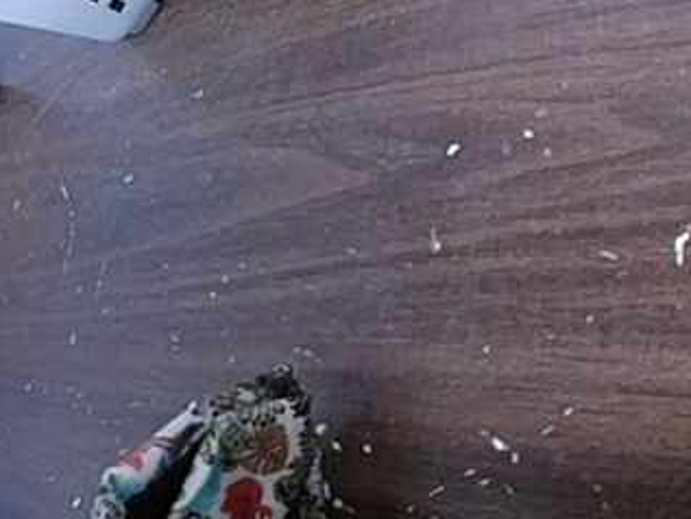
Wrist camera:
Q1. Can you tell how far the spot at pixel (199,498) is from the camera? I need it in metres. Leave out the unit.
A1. 0.144

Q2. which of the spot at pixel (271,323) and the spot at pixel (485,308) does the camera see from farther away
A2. spot at pixel (271,323)

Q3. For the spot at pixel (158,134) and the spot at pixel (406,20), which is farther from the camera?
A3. spot at pixel (158,134)

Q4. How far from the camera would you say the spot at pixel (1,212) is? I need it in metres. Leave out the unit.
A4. 0.393

